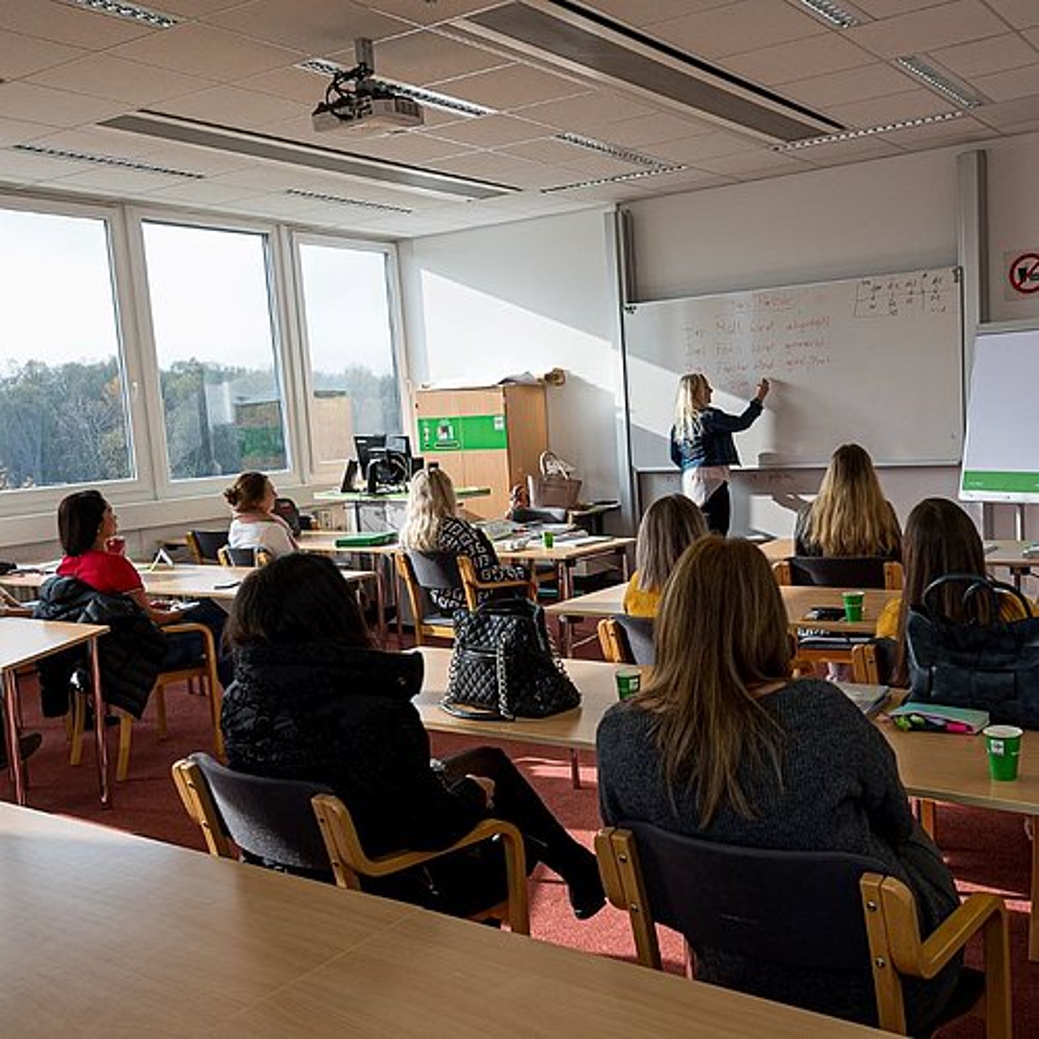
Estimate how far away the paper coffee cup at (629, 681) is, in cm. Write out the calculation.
Endpoints: (626, 666), (626, 699)
Real size: about 8.8 cm
Size in the image = 699 - 666 = 33 px
Focal length: about 1210 px
Distance from the camera = focal length * real size / size in the image = 1210 * 8.8 / 33 = 322.7 cm
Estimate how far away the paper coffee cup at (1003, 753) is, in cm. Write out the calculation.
Endpoints: (1003, 725), (1003, 782)
Real size: about 11.0 cm
Size in the image = 782 - 725 = 57 px
Distance from the camera = focal length * real size / size in the image = 1210 * 11.0 / 57 = 233.5 cm
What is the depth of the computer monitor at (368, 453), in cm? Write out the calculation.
Endpoints: (363, 434), (363, 480)
Real size: about 31.3 cm
Size in the image = 480 - 434 = 46 px
Distance from the camera = focal length * real size / size in the image = 1210 * 31.3 / 46 = 823.3 cm
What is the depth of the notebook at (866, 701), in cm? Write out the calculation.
Endpoints: (834, 684), (889, 688)
Real size: about 13.4 cm
Size in the image = sqrt((889 - 834)^2 + (688 - 684)^2) = 55 px
Distance from the camera = focal length * real size / size in the image = 1210 * 13.4 / 55 = 294.8 cm
